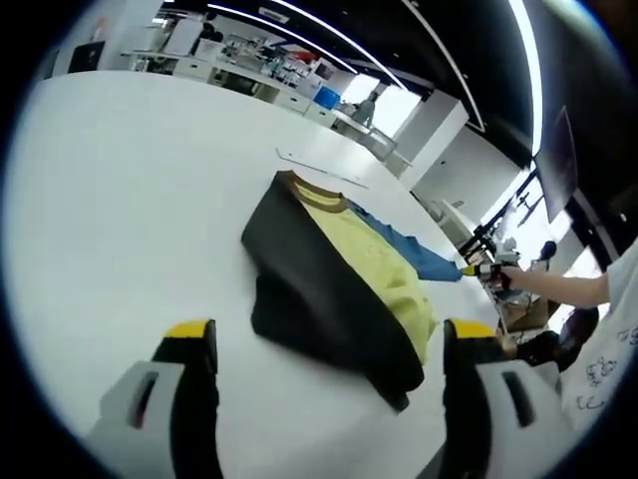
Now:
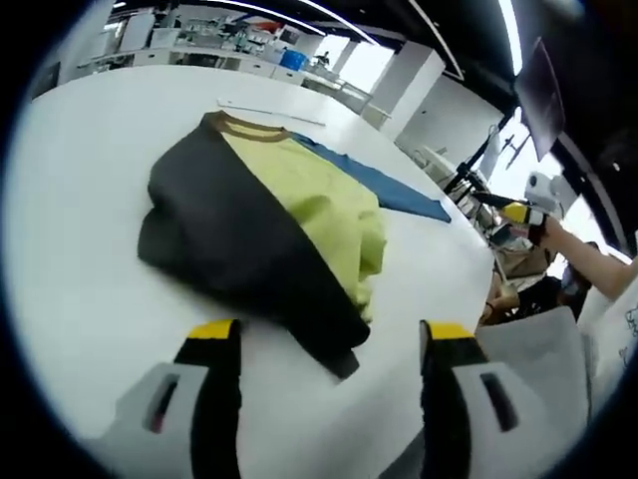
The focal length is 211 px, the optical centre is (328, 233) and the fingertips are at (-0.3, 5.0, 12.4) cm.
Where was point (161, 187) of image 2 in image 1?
[263, 257]
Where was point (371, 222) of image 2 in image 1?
[418, 297]
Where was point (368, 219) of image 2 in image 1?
[415, 294]
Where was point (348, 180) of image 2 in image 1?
[396, 255]
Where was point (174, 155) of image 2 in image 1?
[261, 219]
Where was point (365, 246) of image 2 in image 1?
[419, 318]
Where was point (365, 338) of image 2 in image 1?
[419, 382]
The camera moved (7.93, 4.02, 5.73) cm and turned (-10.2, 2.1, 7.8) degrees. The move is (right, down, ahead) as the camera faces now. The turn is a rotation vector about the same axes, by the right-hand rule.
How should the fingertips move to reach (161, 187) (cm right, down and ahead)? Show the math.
Same point in image 1: (263, 257)
Lens distortion: too large to triangulate
Depth ≈ 13.0 cm
Right of the camera ≈ -13.7 cm
Down from the camera ≈ -3.8 cm
Offset = (right, down, depth) − fingertips = (-13.7, -3.8, 13.0) − (-0.3, 5.0, 12.4) = (-13.4, -8.8, 0.6) cm
Between the fingers? no
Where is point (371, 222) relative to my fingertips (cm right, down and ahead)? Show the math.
Same point in image 1: (418, 297)
Lens distortion: too large to triangulate
Depth ≈ 16.9 cm
Right of the camera = (x − centre x) × depth ÷ focal length = (371 − 328) × 16.9 ÷ 211 = 3.4 cm
Down from the camera = (y − centre y) × depth ÷ focal length = (222 − 233) × 16.9 ÷ 211 = -0.9 cm
Offset = (right, down, depth) − fingertips = (3.4, -0.9, 16.9) − (-0.3, 5.0, 12.4) = (3.7, -5.9, 4.5) cm
Between the fingers? no
